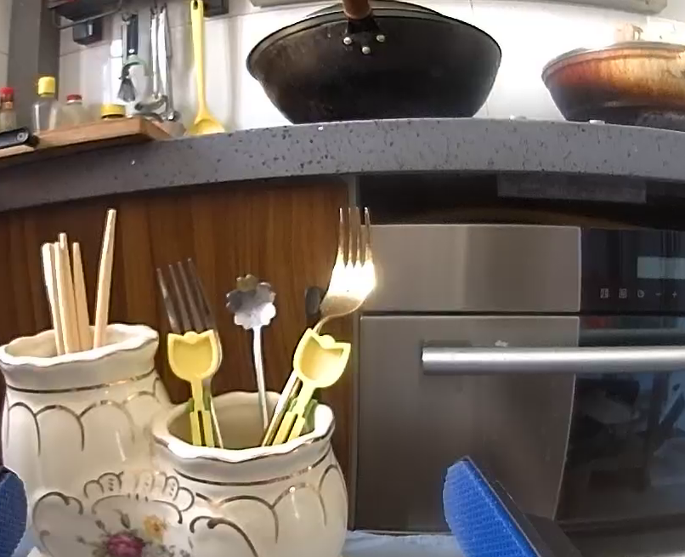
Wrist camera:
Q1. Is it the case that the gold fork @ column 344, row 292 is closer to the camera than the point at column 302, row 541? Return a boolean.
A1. False

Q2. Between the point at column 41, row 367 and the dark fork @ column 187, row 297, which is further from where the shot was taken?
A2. It would be the dark fork @ column 187, row 297.

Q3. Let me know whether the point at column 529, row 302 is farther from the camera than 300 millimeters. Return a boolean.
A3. True

